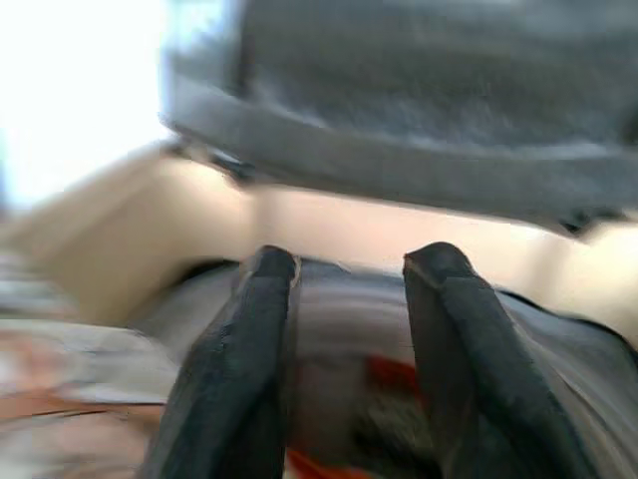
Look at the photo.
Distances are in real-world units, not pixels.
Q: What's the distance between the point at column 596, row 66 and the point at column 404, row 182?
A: It comes to 6.7 inches.
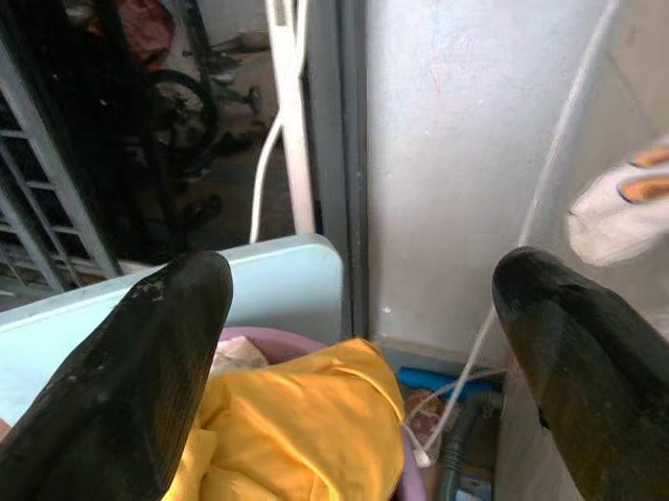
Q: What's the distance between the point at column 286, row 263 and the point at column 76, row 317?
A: It comes to 7.7 inches.
